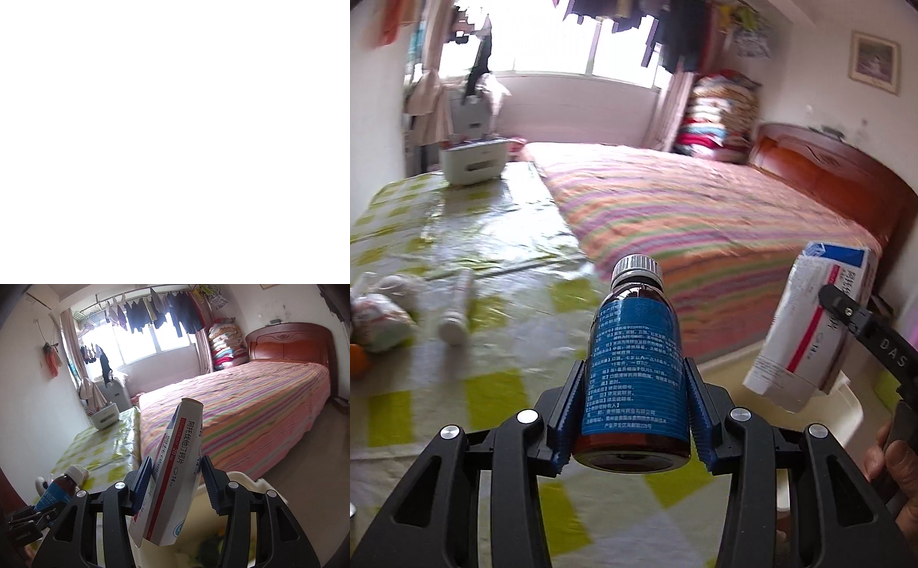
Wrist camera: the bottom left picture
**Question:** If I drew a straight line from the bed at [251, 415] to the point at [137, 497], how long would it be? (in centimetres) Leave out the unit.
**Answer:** 46.5

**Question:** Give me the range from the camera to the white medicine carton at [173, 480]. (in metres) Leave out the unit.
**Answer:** 0.096

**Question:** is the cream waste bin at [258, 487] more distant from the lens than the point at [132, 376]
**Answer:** no

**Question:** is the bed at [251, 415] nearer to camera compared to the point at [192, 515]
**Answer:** no

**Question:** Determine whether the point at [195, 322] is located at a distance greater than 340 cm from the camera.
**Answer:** no

